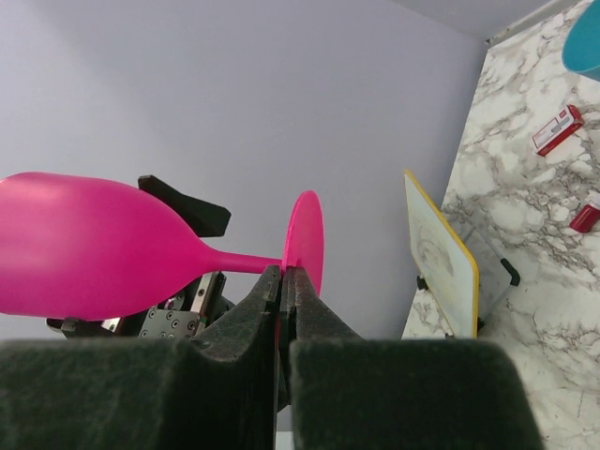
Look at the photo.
- range delta pixel 110,22 minus the bowl located at 95,245 (centimeters): 52
- more remote of pixel 444,375 and pixel 139,164: pixel 139,164
- range pixel 386,328 to the bowl located at 95,245 (centimeters): 77
